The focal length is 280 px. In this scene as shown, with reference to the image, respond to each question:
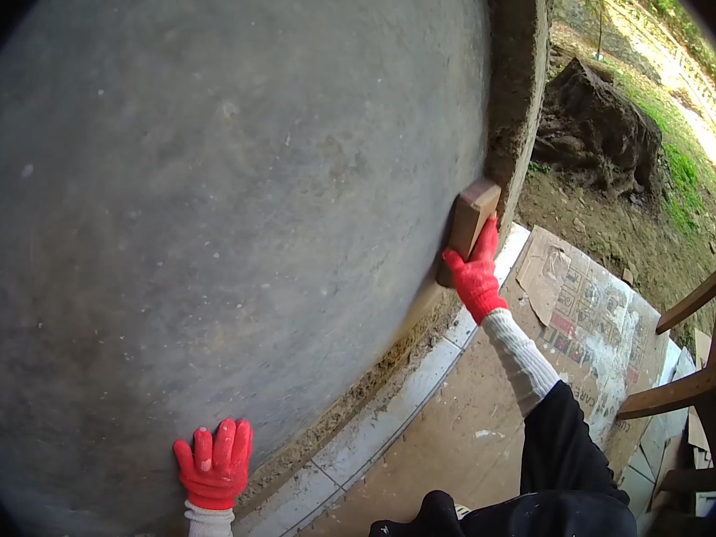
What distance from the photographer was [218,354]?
0.187 meters

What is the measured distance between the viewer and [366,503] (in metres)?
0.405

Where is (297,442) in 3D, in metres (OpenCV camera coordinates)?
(-0.116, 0.335, 0.443)

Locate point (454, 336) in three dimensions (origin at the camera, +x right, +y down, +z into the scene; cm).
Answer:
(21.4, 14.9, 56.8)

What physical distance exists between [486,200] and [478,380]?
0.367 meters

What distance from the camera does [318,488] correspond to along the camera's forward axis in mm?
439

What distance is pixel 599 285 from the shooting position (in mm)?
522

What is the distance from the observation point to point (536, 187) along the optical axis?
31.47 inches

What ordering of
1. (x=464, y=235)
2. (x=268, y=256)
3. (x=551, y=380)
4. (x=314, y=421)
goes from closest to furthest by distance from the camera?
1. (x=268, y=256)
2. (x=551, y=380)
3. (x=464, y=235)
4. (x=314, y=421)

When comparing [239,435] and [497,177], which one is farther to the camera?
[497,177]

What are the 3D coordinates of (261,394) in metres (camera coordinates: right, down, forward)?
(-0.105, 0.137, 0.263)

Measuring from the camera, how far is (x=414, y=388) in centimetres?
52.8

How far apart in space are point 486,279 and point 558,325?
330mm

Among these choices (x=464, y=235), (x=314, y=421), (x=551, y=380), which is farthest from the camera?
(x=314, y=421)

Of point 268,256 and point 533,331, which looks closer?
point 268,256

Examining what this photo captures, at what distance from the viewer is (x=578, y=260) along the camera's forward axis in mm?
569

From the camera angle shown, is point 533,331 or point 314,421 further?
point 533,331

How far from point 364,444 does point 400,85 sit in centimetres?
58.5

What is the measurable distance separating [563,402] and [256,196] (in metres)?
0.381

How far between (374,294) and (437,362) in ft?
1.024

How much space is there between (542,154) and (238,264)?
3.600 feet

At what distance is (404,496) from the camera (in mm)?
403

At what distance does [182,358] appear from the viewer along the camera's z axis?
160 mm
